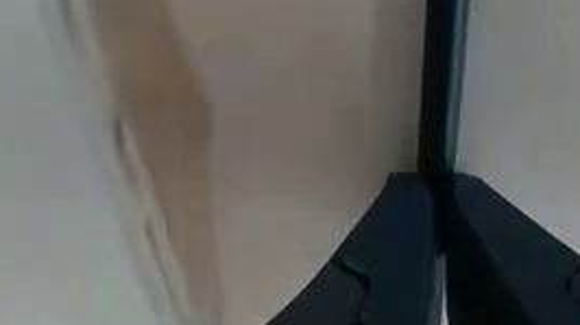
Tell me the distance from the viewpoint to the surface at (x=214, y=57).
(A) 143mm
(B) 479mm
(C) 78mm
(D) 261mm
C
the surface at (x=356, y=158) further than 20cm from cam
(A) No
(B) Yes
A
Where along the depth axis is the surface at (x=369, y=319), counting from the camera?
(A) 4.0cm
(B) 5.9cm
B
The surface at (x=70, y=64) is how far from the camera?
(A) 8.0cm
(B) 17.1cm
A
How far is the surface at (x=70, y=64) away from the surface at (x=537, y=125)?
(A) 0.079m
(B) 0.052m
B
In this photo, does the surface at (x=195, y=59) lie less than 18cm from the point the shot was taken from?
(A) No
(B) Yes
B
